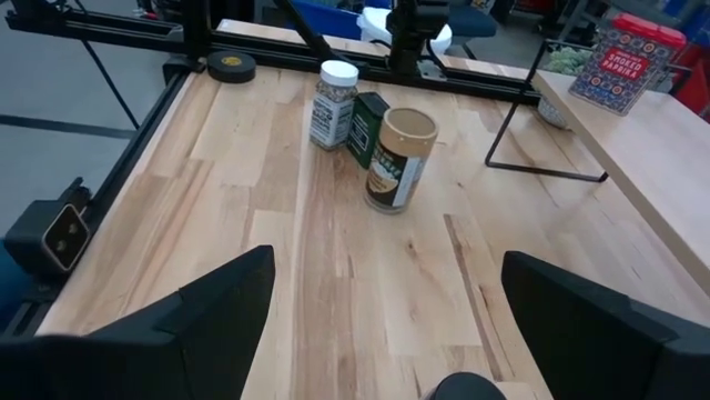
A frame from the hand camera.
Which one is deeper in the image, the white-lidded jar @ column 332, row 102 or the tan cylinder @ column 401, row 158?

the white-lidded jar

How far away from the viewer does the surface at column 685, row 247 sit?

0.250 m

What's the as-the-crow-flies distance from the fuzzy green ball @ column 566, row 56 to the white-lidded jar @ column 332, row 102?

0.431 m

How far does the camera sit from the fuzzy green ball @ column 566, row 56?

0.599 m

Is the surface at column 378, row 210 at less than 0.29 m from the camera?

no

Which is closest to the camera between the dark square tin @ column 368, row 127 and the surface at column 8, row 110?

the dark square tin @ column 368, row 127

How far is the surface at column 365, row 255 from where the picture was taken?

0.378 m

